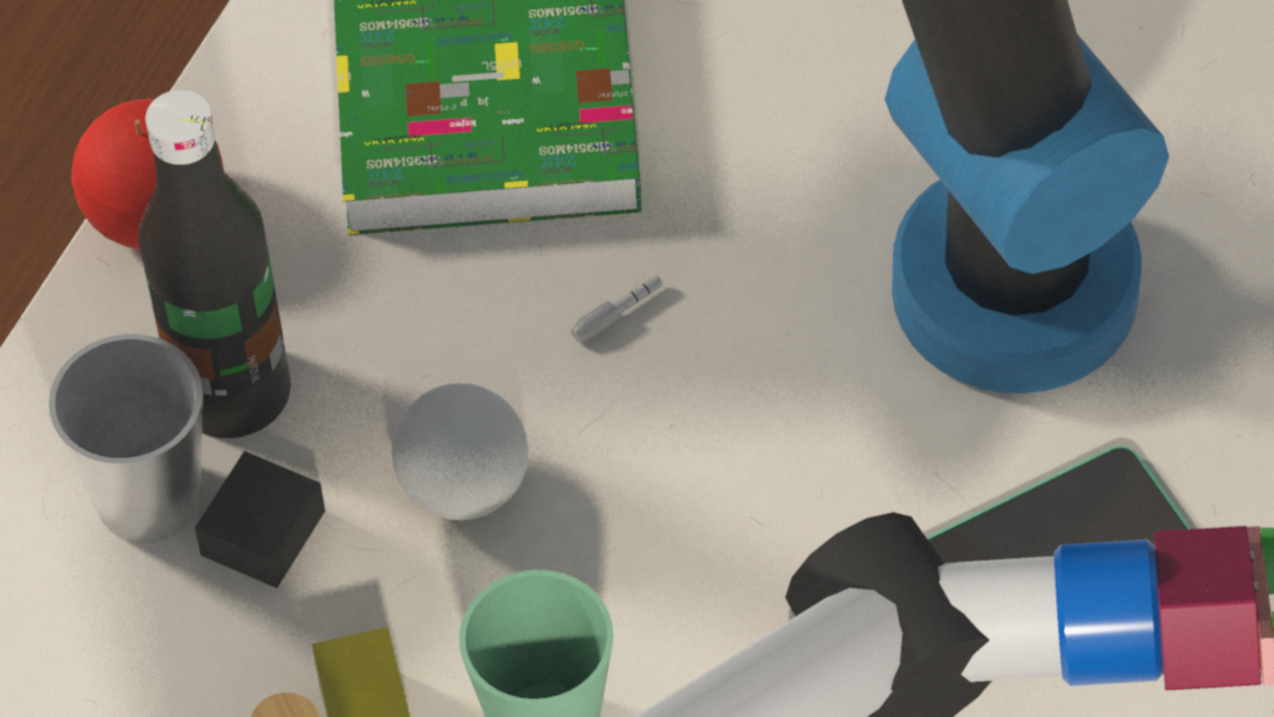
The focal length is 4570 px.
Prompt: quick q: the plug seen at (611, 312) under 6 ft from the cam? (yes/no)
Response: no

Prompt: quick q: the block seen at (260, 519) under 10 ft from the cam? (yes/no)
Response: yes

Prompt: quick q: the cup seen at (537, 646) under 3 ft from the cam? (yes/no)
Response: no

Prompt: quick q: the ball seen at (460, 451) under 3 ft from the cam? (yes/no)
Response: no

Prompt: quick q: the spot at (906, 234) under 10 ft from the cam? (yes/no)
Response: yes

